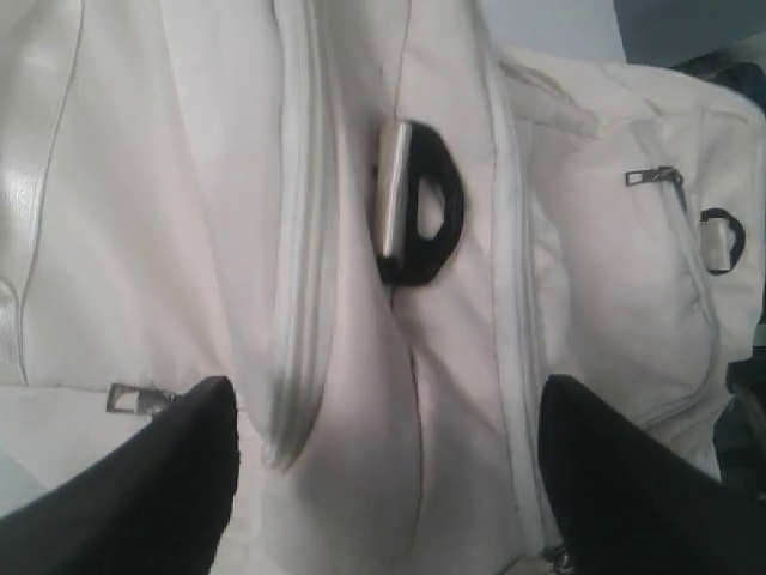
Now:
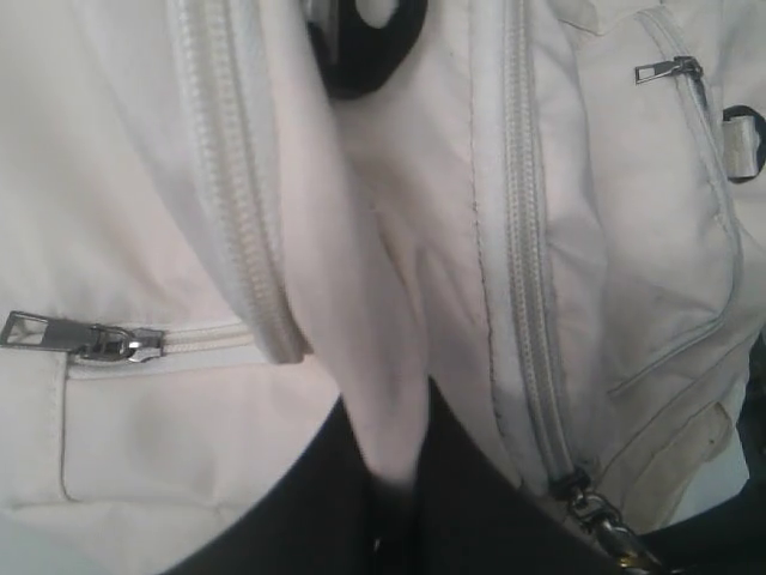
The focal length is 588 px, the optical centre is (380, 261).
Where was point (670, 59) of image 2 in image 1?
[656, 167]
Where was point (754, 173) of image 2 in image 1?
[728, 267]
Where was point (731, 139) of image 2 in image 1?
[708, 238]
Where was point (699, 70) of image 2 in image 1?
[680, 179]
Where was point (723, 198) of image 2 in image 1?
[702, 287]
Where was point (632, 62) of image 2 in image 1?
[623, 168]
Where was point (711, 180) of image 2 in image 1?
[691, 271]
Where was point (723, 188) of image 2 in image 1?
[702, 279]
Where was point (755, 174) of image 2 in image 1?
[729, 268]
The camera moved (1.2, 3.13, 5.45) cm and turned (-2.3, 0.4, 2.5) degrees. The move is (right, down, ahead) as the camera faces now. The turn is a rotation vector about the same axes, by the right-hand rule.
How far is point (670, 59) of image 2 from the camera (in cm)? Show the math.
Same point in image 1: (656, 167)
Lens distortion: small
Without the rotation = (656, 167) rotated by (2.3, -0.4, -2.5) degrees = (648, 131)
Disparity in y = 131 - 59 = 72 px
Pixels from centre = 131 - 261 = -130 px
Depth = (focal length * move down - pixels from centre * move ahead) / disparity = (588 * 3.13 - (-130) * 5.45) / 72 = (1840.44 - (-708.5)) / 72 = 2548.94 / 72 = 35.4 cm
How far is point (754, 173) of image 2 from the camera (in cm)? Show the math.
Same point in image 1: (728, 267)
Lens distortion: small
Without the rotation = (728, 267) rotated by (2.3, -0.4, -2.5) degrees = (722, 228)
Disparity in y = 228 - 173 = 55 px
Pixels from centre = 228 - 261 = -33 px
Depth = (focal length * move down - pixels from centre * move ahead) / disparity = (588 * 3.13 - (-33) * 5.45) / 55 = (1840.44 - (-179.85)) / 55 = 2020.29 / 55 = 36.7 cm
